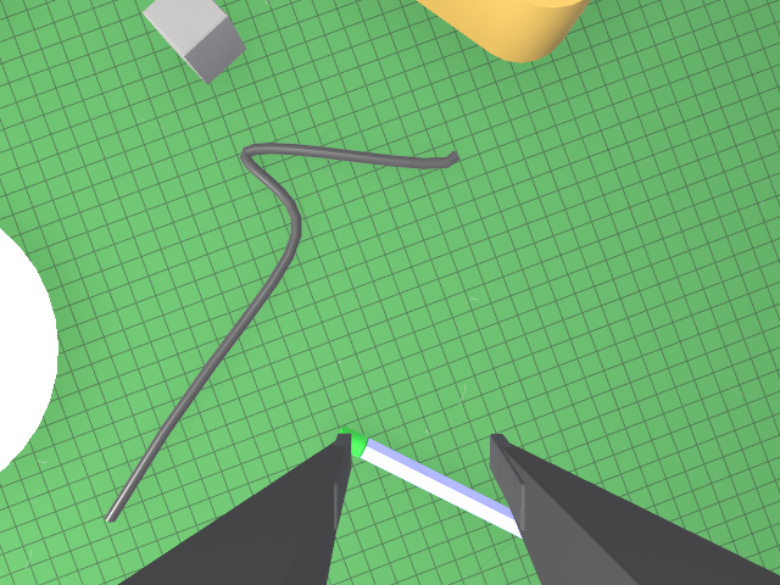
Vertical misalignment, gripper frame, to the block at pixel 198,34: how much and which way? Reply in plain English. -> You need 169 millimeters up.
Which of point 764,179 and the pencil at pixel 432,480 is closer to the fingertips? Reply in plain English. -> It's the pencil at pixel 432,480.
If the gripper were to line up with the block at pixel 198,34, would it shift left or right? Reply in plain English. -> From what I can see, left.
In a straight line, how far is point 193,112 from the fingertips? Reply in plain English. -> That's about 193 millimeters.
Report the horizontal and vertical correction that brings the gripper in line with point 697,324. Reply in plain English. -> Approximately 144 millimeters right and 39 millimeters up.
